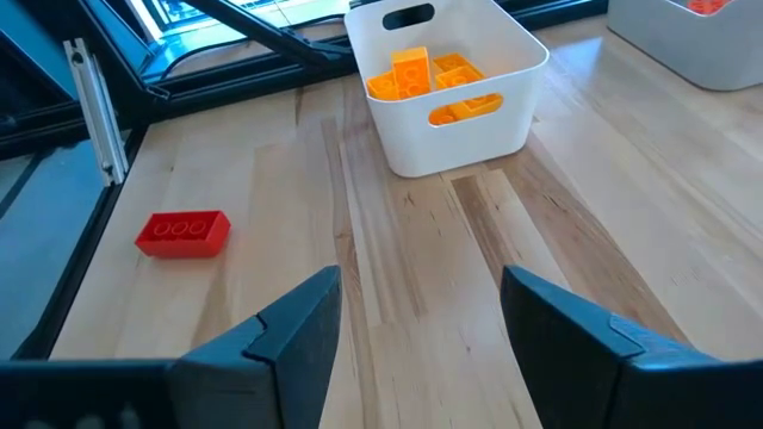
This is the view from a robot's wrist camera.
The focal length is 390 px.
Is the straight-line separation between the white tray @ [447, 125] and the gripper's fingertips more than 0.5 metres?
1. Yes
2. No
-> 2
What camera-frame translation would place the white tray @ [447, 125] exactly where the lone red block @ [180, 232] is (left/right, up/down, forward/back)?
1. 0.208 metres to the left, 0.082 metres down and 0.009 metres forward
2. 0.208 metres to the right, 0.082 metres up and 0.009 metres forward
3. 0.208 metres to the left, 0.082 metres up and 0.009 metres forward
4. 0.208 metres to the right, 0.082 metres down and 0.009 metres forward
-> 1
